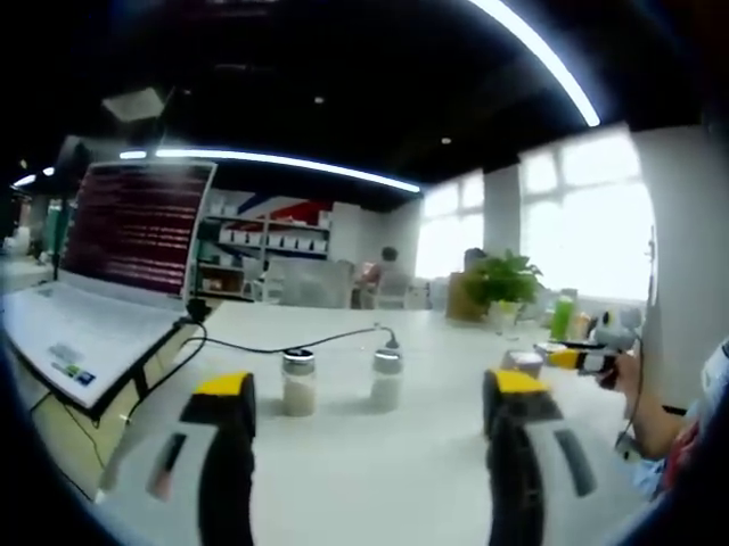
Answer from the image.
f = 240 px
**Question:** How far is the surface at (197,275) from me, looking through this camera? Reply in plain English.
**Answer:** 3.02 m from the camera.

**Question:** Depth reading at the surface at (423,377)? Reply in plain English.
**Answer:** 0.46 m, roughly.

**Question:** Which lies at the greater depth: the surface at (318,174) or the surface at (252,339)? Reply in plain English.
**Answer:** The surface at (318,174) lies farther out.

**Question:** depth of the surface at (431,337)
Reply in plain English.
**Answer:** Estimated at 0.80 m.

